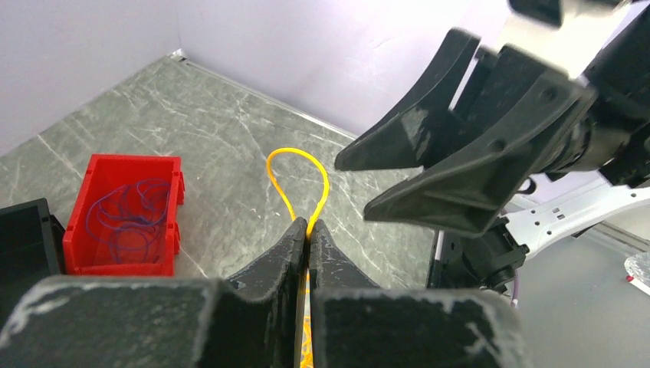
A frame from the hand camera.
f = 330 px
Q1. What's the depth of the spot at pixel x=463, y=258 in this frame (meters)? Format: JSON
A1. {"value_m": 0.52}

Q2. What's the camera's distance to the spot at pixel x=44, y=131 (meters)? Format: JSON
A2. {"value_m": 0.56}

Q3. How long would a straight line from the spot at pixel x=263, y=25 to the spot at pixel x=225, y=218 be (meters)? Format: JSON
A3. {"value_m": 0.42}

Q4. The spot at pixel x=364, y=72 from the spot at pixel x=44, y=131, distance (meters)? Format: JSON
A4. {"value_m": 0.60}

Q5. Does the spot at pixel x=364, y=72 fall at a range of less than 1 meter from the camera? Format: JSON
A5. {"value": true}

